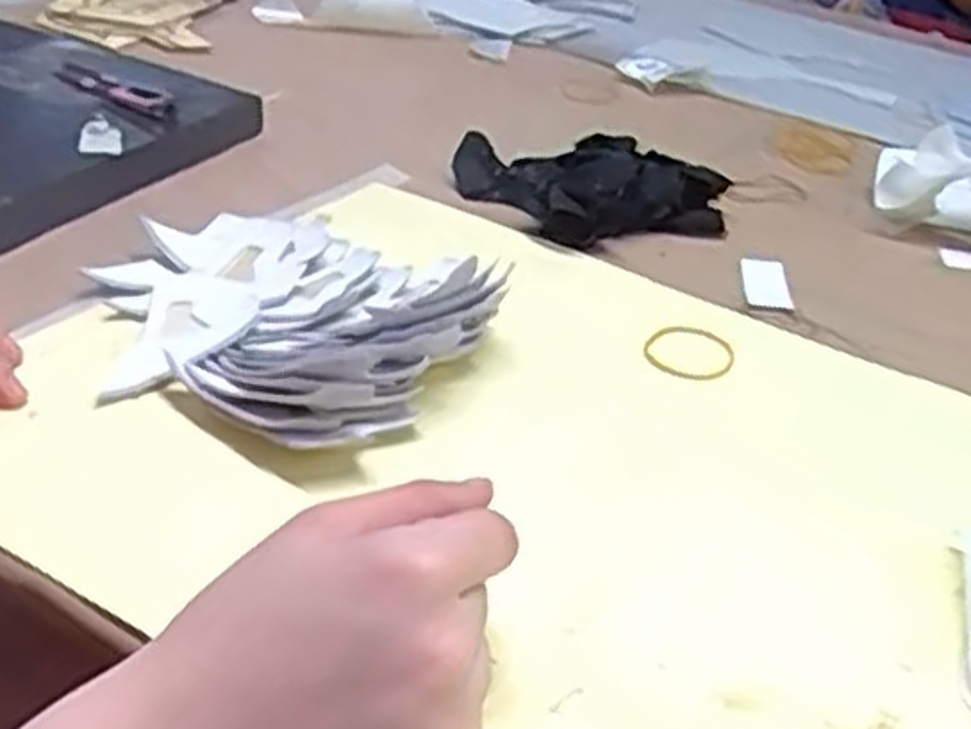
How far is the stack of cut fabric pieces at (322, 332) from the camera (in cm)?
48.7
